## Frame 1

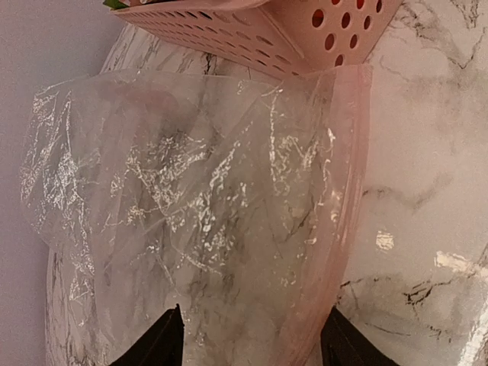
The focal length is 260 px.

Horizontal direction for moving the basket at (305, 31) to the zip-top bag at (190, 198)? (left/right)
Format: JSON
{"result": "left"}
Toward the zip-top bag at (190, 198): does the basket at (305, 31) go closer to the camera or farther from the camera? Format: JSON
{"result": "farther"}
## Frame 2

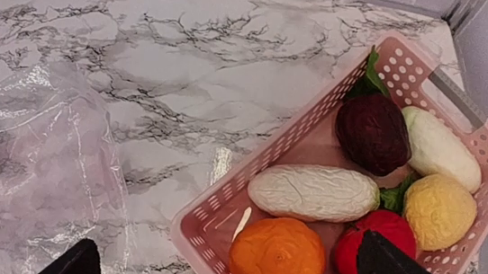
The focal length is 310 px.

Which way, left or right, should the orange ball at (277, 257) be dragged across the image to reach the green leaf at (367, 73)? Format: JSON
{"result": "right"}
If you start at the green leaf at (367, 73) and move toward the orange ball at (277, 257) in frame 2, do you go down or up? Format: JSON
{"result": "down"}
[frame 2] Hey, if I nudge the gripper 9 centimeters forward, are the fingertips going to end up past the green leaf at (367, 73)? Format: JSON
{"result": false}
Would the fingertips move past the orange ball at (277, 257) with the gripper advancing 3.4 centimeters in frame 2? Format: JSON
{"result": false}
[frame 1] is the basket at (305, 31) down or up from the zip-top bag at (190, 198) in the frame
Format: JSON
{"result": "up"}
